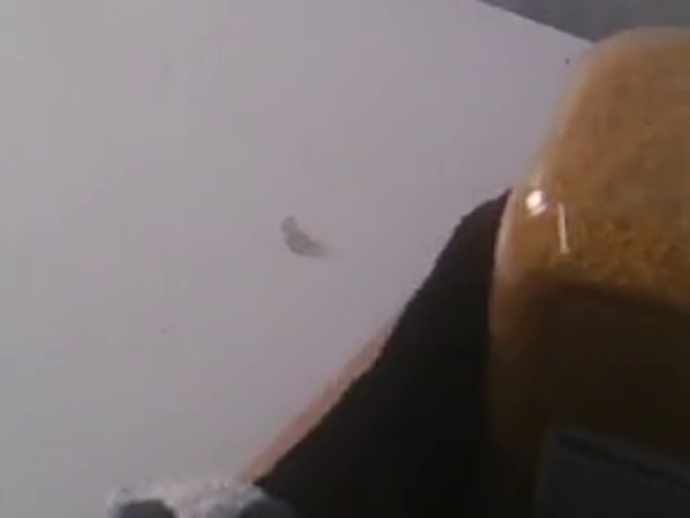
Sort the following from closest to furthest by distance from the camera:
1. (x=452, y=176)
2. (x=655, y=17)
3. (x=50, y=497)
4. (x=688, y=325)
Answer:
1. (x=688, y=325)
2. (x=50, y=497)
3. (x=452, y=176)
4. (x=655, y=17)

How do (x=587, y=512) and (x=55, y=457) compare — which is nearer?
(x=587, y=512)

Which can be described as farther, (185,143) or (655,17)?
(655,17)

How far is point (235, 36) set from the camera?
0.681 metres

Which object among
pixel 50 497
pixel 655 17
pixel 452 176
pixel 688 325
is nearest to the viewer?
pixel 688 325

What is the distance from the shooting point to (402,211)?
1.878 ft

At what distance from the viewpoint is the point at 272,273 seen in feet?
1.781

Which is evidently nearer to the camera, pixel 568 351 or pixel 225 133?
pixel 568 351

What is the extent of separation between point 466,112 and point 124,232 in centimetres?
19.2

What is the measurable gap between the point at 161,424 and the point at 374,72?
10.29 inches

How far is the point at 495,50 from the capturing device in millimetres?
664

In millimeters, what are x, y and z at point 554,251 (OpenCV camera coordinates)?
(28, -1, 165)

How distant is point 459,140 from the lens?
2.003 ft

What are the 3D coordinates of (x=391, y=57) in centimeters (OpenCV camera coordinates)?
(2.5, -11.2, 66.3)

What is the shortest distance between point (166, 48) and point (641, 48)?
0.520 m

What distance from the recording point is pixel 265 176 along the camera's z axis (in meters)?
0.592

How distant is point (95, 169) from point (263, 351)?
158 mm

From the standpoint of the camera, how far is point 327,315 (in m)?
0.523

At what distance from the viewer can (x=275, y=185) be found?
1.923ft

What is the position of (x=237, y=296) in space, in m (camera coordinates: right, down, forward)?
(-0.049, 0.017, 0.532)

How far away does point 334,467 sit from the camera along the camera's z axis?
0.629ft

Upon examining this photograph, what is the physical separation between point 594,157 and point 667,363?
0.030 metres
